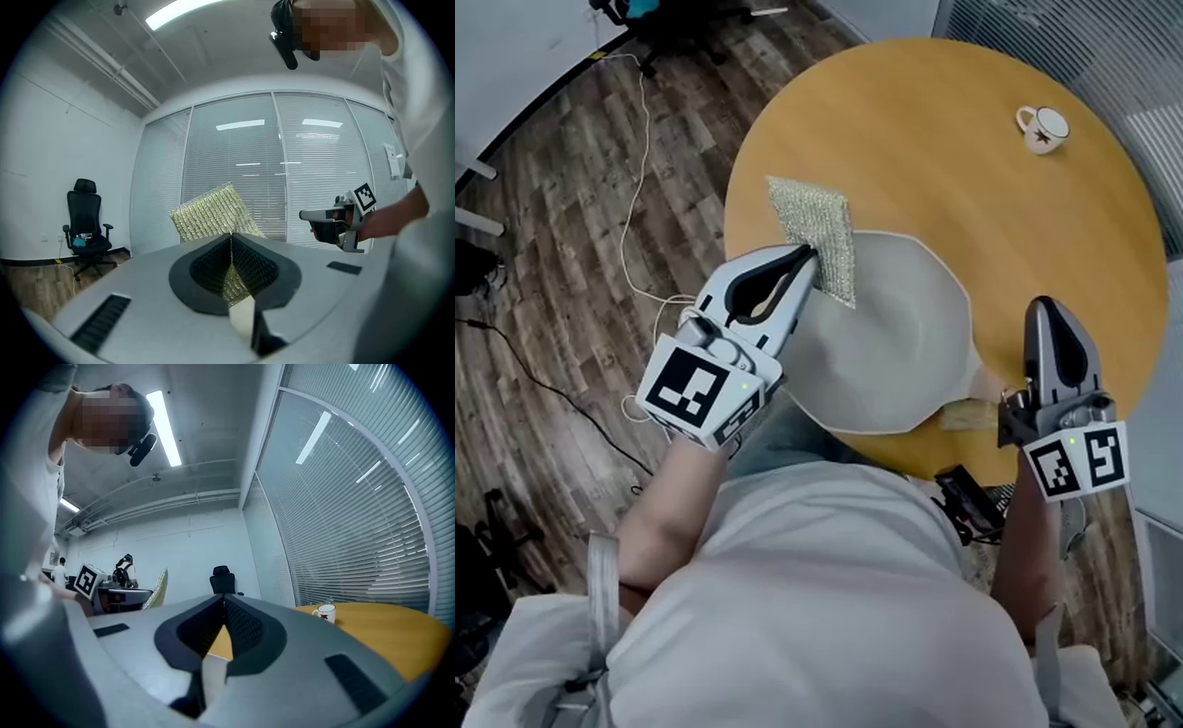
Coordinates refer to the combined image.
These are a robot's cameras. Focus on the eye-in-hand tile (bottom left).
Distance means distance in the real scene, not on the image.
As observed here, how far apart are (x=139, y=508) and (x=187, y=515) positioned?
1303 mm

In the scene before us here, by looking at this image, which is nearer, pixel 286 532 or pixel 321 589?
pixel 321 589

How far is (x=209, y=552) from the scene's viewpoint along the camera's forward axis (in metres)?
2.520

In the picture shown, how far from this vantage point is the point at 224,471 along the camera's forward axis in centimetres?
253.9

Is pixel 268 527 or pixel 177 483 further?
pixel 177 483

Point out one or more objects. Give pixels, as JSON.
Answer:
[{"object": "glass wall", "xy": [356, 527]}]

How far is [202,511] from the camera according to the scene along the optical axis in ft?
9.369

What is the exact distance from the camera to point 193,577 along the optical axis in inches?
92.19

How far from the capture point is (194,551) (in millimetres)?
2524

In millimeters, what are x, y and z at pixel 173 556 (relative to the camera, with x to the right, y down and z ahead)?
(-1334, 347, 2478)

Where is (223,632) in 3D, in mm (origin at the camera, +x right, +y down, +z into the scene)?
(-18, 529, 517)

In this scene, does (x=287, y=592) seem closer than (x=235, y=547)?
Yes

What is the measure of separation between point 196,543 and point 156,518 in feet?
5.027

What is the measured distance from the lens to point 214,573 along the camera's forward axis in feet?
7.538

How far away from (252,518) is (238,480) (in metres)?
1.061

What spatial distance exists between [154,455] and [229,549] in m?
3.073

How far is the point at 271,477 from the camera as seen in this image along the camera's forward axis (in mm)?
1122

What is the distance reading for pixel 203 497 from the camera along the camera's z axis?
245.6cm
